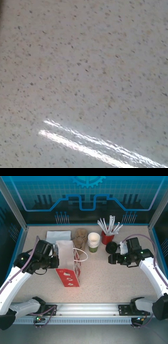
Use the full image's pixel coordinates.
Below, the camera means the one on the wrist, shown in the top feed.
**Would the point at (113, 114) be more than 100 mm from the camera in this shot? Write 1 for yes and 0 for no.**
1

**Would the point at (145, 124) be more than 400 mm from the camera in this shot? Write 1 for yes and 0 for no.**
0

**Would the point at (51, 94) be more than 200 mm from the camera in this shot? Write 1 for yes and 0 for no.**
1

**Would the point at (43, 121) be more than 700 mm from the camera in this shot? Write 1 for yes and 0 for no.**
0

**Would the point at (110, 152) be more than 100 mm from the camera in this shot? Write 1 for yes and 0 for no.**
1

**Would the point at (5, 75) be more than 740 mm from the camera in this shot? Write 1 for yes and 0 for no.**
0

